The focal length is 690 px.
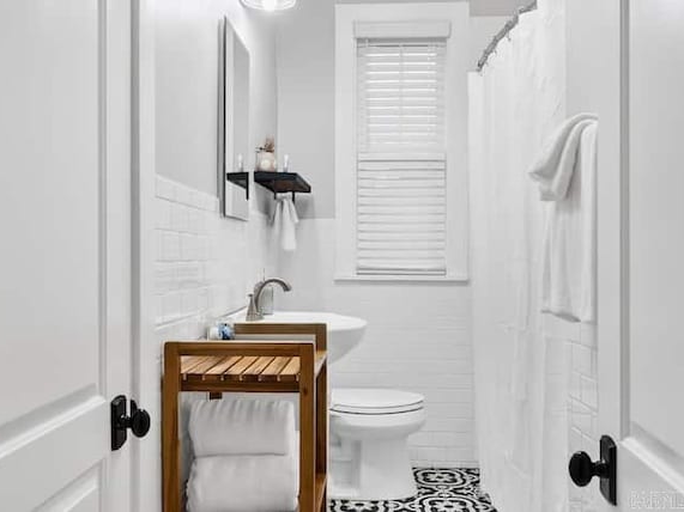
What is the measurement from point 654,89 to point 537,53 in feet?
5.78

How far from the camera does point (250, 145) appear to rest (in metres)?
2.97

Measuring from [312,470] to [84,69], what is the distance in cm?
115

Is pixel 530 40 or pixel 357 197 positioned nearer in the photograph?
pixel 530 40

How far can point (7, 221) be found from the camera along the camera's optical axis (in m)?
0.84

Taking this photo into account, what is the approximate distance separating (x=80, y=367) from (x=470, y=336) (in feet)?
9.33

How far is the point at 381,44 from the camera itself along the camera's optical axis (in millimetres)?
3771

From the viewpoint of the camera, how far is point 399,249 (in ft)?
12.3

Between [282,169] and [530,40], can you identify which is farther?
[282,169]

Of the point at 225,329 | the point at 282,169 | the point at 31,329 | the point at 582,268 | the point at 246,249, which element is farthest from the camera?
the point at 282,169

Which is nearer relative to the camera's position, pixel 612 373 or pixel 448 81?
pixel 612 373

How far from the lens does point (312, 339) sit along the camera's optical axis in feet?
7.93

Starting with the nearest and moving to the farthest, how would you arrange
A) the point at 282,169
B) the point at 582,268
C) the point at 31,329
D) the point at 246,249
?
the point at 31,329
the point at 582,268
the point at 246,249
the point at 282,169

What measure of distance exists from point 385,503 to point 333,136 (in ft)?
6.28

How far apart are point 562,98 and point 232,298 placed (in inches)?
54.0

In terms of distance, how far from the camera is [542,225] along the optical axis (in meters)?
2.41

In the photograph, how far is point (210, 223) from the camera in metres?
2.28

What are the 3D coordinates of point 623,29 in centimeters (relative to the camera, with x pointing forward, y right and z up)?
(92, 38, 30)

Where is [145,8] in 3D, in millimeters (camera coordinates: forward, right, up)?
(1334, -378, 476)

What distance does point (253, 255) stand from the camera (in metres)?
3.04

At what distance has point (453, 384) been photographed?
3.69 metres

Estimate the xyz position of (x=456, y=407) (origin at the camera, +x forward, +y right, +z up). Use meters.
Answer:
(3.68, 0.62, -0.81)

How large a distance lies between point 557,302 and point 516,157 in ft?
3.98
